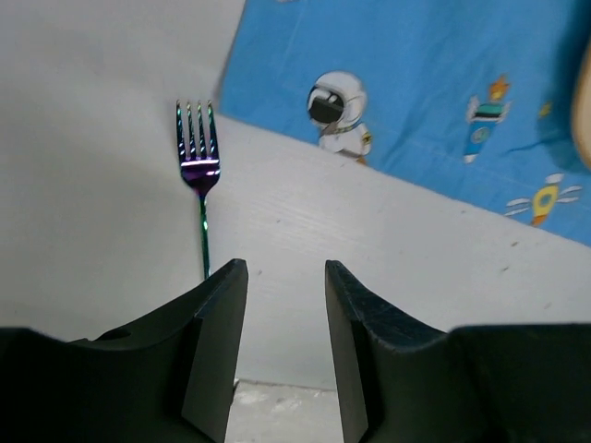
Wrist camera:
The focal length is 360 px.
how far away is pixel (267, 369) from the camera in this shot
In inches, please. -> Roughly 12.8 inches from the viewpoint.
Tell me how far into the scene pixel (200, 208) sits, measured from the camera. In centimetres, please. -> 23.1 centimetres.
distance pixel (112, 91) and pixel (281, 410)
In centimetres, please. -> ~31.4 centimetres
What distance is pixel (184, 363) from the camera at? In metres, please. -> It's 0.070 metres away.
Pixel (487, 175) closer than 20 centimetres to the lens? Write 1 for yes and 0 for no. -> 0
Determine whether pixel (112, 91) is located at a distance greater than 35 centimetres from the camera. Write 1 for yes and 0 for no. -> 0
